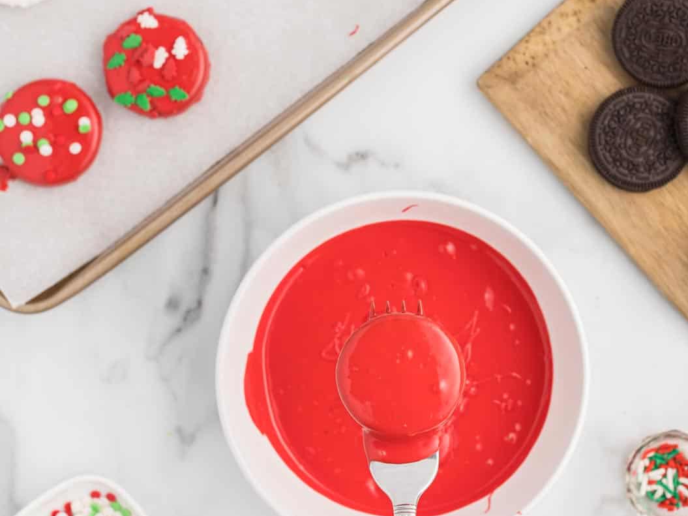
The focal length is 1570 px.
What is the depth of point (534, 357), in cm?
67.2
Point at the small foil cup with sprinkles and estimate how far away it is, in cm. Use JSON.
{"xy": [673, 480], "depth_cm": 68.9}
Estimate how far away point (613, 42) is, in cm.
68.2
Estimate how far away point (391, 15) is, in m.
0.68
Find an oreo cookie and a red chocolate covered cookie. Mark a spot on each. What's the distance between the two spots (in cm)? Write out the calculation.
Oreo cookie: pixel (636, 139), depth ≈ 67.9 cm
Red chocolate covered cookie: pixel (155, 65), depth ≈ 65.3 cm
Offset across the image ≈ 20.7 cm
Depth offset = 67.9 - 65.3 = 2.6 cm
Total distance = √(offset across the image² + depth offset²) = √(20.7² + 2.6²) = 20.9 cm
